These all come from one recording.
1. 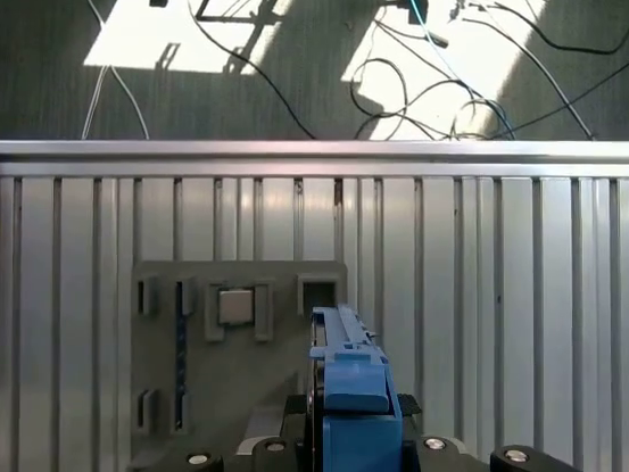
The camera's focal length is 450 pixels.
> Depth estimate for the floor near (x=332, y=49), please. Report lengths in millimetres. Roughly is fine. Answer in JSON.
{"estimate_mm": 1309}
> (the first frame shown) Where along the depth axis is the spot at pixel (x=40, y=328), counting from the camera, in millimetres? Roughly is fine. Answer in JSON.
{"estimate_mm": 445}
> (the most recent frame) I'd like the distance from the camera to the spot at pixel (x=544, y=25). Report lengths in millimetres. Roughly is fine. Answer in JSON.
{"estimate_mm": 1322}
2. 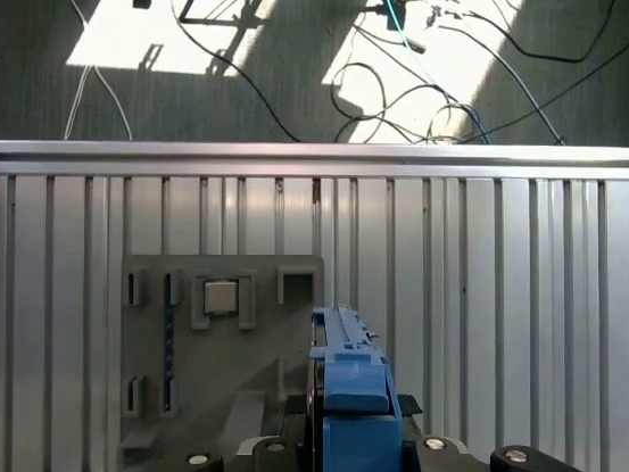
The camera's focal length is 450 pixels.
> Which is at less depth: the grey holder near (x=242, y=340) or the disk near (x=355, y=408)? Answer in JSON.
{"estimate": "disk"}
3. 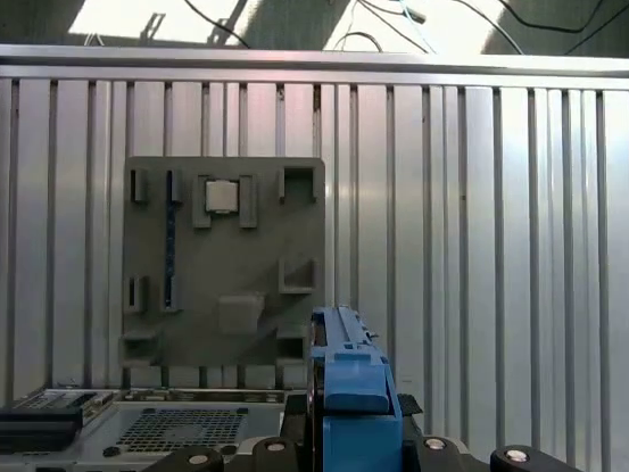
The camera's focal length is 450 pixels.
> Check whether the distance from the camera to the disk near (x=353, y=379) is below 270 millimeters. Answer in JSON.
{"estimate": true}
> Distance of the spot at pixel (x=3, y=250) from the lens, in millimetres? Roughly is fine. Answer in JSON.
{"estimate_mm": 470}
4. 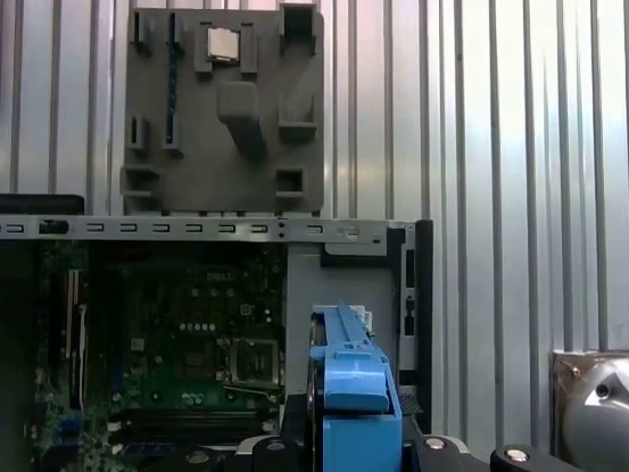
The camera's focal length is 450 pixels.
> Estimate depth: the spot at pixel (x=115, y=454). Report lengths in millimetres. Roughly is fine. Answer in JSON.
{"estimate_mm": 435}
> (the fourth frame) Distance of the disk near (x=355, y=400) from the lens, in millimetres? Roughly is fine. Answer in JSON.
{"estimate_mm": 120}
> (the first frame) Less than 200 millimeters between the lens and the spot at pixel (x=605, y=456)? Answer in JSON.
{"estimate": false}
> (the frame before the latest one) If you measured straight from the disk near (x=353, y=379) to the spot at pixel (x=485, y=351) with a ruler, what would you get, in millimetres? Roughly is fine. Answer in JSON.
{"estimate_mm": 410}
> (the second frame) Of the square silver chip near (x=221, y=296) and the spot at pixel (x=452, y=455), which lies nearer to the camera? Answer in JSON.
{"estimate": "spot at pixel (x=452, y=455)"}
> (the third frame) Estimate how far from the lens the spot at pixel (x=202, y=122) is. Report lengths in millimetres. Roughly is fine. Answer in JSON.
{"estimate_mm": 489}
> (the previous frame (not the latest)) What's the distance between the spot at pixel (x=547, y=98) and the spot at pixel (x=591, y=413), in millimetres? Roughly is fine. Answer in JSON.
{"estimate_mm": 355}
